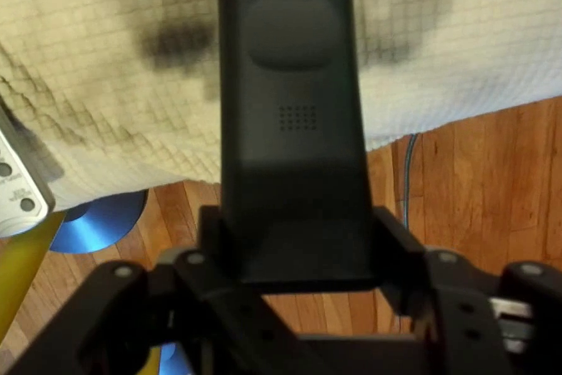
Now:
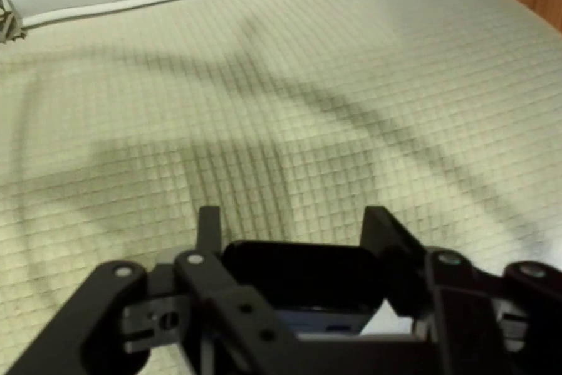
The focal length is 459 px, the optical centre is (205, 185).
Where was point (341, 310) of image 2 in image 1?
moved
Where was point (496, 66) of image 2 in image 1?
out of view
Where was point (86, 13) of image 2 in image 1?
out of view
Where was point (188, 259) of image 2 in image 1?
on the gripper
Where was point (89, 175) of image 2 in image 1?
out of view
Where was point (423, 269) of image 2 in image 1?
on the gripper
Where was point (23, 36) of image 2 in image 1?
out of view
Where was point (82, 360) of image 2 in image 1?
on the gripper
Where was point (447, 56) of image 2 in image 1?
out of view
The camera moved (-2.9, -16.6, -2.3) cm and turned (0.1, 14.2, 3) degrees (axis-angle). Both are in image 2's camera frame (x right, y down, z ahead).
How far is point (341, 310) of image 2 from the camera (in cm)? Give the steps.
In image 1: it moved, so can't triangulate
Estimated depth: about 13.9 cm
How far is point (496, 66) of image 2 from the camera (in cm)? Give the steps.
In image 1: out of view, so can't triangulate
Estimated depth: about 27.6 cm
